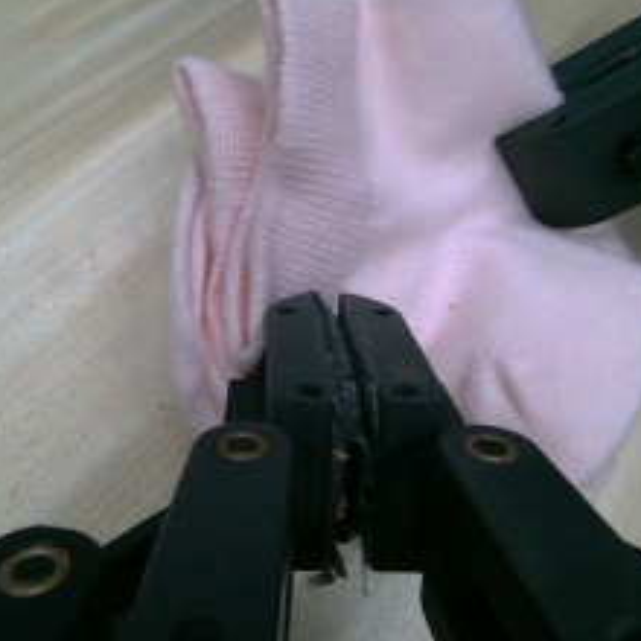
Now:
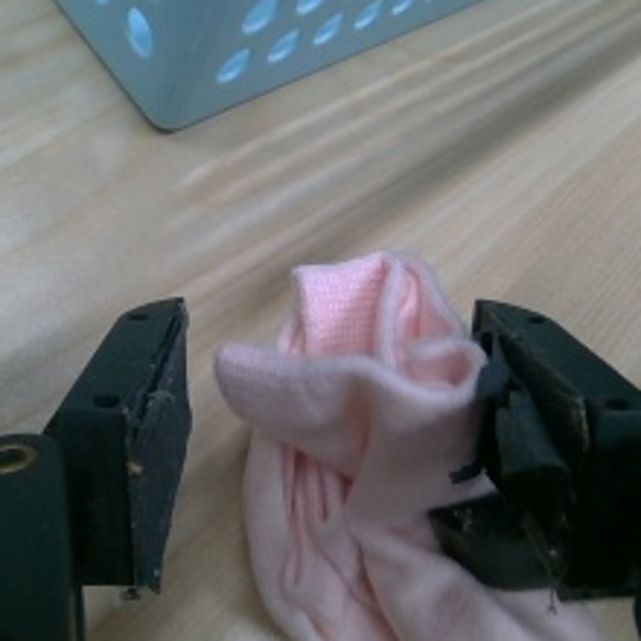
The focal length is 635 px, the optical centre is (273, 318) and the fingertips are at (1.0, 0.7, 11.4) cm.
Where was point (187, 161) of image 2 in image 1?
[24, 4]
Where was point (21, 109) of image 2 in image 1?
out of view
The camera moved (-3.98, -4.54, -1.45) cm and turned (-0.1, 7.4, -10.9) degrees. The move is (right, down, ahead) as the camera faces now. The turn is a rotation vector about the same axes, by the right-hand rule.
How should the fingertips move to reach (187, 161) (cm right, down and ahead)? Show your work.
In image 1: (24, 4)
Lens distortion: small
With the camera's turn undone = (24, 4) rotated by (0.1, -7.4, 10.9) degrees = (-6, -67)
Shift in y = -67 − 161 = -228 px
Pixels from centre = -67 − 318 = -385 px
Depth = (focal length × move down − pixels from centre × move ahead) ÷ shift = (635 × (-4.54) − (-385) × (-1.45)) ÷ (-228) = (-2882.9 − 558.25) ÷ (-228) = -3441.15 ÷ (-228) = 15.1 cm
Right of the camera = (x − centre x) × depth ÷ focal length = (187 − 273) × 15.1 ÷ 635 = -2.0 cm
Down from the camera = (y − centre y) × depth ÷ focal length = (161 − 318) × 15.1 ÷ 635 = -3.7 cm
From the fingertips = (right, down, depth) − fingertips = (-2.0, -3.7, 15.1) − (1.0, 0.7, 11.4) = (-3.0, -4.4, 3.7) cm
Between the fingers? no
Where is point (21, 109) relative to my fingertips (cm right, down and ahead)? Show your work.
In image 1: out of view, so can't triangulate
Depth ≈ 13.9 cm
Right of the camera = (x − centre x) × depth ÷ focal length = (21 − 273) × 13.9 ÷ 635 = -5.5 cm
Down from the camera = (y − centre y) × depth ÷ focal length = (109 − 318) × 13.9 ÷ 635 = -4.6 cm
From the fingertips = (right, down, depth) − fingertips = (-5.5, -4.6, 13.9) − (1.0, 0.7, 11.4) = (-6.5, -5.3, 2.5) cm
Between the fingers? no
